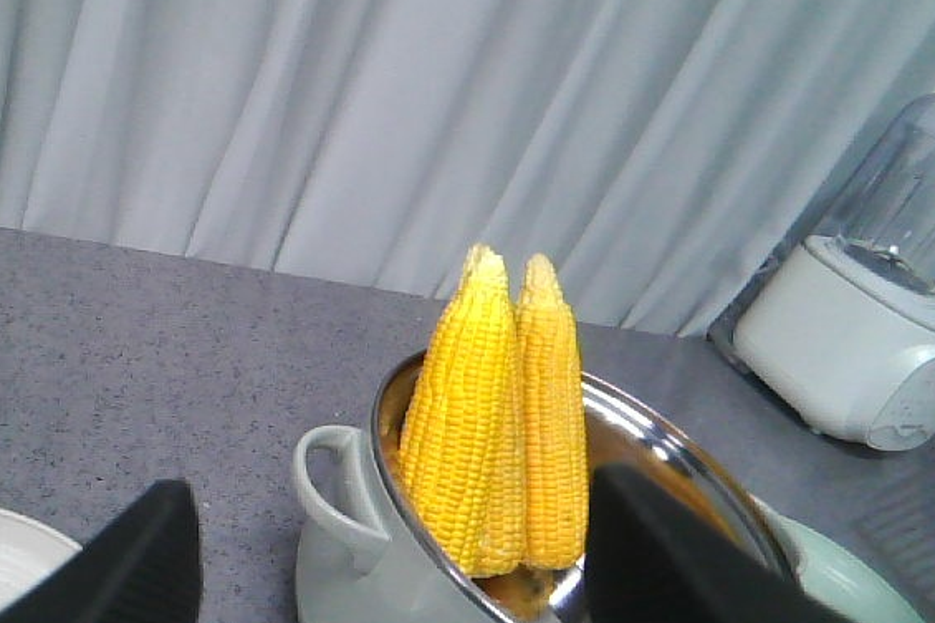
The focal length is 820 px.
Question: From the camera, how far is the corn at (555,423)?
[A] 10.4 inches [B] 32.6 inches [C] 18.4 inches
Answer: [C]

